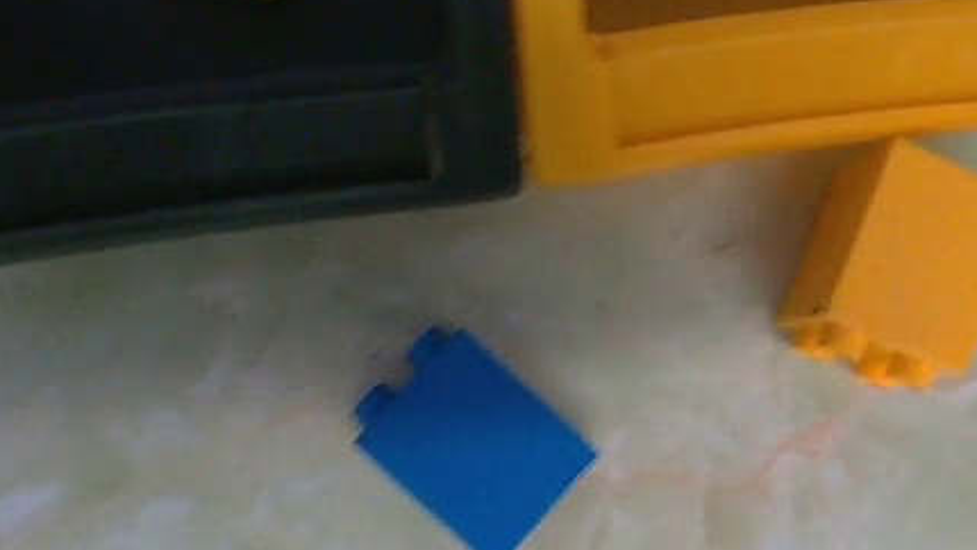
If a zoomed-in crop is centered on the loose blue brick at (471, 446) and I want it on the stray orange-yellow brick at (903, 269) instead, which way do I slide the crop, right or left? Answer in JSON.
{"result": "right"}
The orange bin at (841, 57) would fall on which page of a book spread, left or right, if the image is printed as-is? Answer in JSON.
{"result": "right"}
Turning the picture a quarter turn clockwise, is the stray orange-yellow brick at (903, 269) then below or above the loose blue brick at (471, 446)? Answer in JSON.
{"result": "below"}
If the photo were flipped upside down, which of the stray orange-yellow brick at (903, 269) or the loose blue brick at (471, 446) would end up nearer the bottom edge? Answer in JSON.
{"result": "the stray orange-yellow brick"}
Which side of the black bin at (180, 157) do I nudge, left or right, so it ends up closer to the middle of the image? Answer in JSON.
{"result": "left"}
